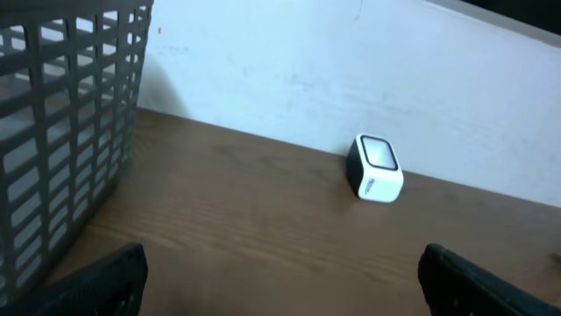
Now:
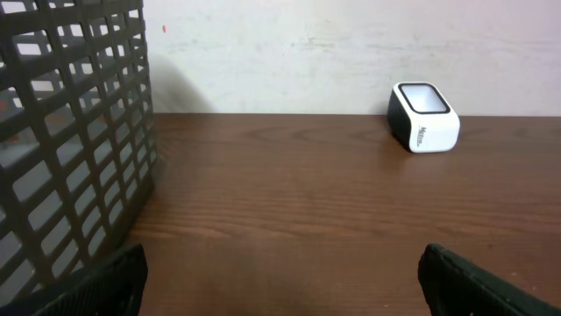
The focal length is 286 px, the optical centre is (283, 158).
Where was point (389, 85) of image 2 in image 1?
[354, 132]
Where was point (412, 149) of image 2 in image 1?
[360, 195]
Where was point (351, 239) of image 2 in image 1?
[290, 270]
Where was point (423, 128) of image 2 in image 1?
[373, 180]
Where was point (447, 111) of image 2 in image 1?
[395, 168]
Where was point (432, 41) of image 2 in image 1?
[397, 104]
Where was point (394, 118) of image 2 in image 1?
[351, 161]
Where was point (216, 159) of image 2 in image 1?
[182, 167]
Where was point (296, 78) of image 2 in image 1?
[274, 106]
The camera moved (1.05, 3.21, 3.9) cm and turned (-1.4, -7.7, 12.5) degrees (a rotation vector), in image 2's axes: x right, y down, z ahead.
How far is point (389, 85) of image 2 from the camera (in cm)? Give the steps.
Same point in image 1: (354, 132)
Lens distortion: small
Without the rotation = (354, 132) rotated by (1.4, 7.7, -12.5) degrees = (388, 104)
Disparity in y = 104 − 85 = 19 px
Pixels from centre = 104 − 158 = -54 px
Depth = (focal length × move down − pixels from centre × move ahead) ÷ disparity = (286 × 3.21 − (-54) × 3.9) ÷ 19 = (918.06 − (-210.6)) ÷ 19 = 1128.66 ÷ 19 = 59.4 cm
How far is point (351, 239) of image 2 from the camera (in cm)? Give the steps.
Same point in image 1: (290, 270)
Lens distortion: small
Without the rotation = (290, 270) rotated by (1.4, 7.7, -12.5) degrees = (352, 256)
Disparity in y = 256 − 239 = 17 px
Pixels from centre = 256 − 158 = 98 px
Depth = (focal length × move down − pixels from centre × move ahead) ÷ disparity = (286 × 3.21 − 98 × 3.9) ÷ 17 = (918.06 − 382.2) ÷ 17 = 535.86 ÷ 17 = 31.5 cm
